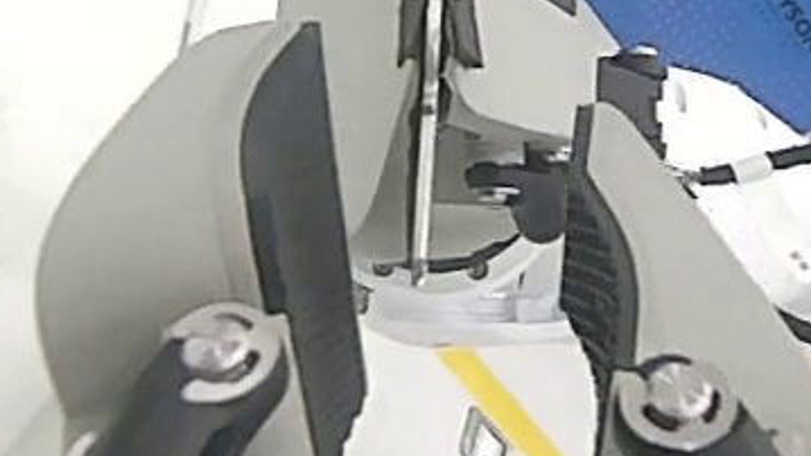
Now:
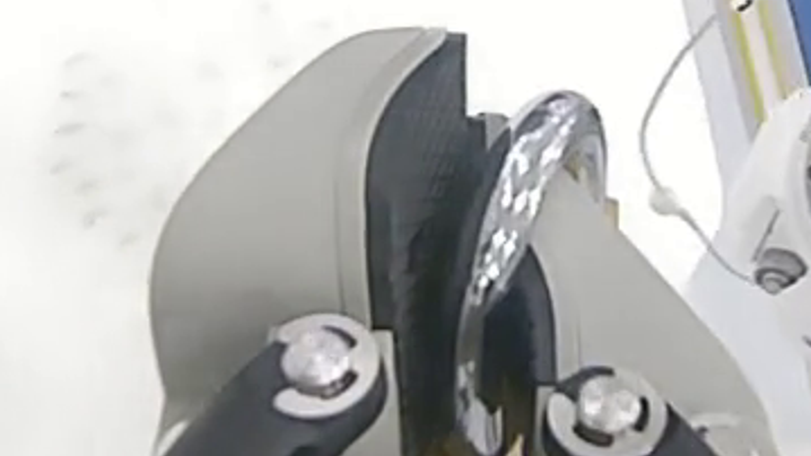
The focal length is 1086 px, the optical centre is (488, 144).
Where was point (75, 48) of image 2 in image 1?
out of view
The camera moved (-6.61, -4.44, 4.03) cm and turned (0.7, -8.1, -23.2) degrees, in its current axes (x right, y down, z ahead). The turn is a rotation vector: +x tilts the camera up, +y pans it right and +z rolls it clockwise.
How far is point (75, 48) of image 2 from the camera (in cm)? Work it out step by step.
Same point in image 1: out of view, so can't triangulate
Depth by eye ≈ 26.5 cm
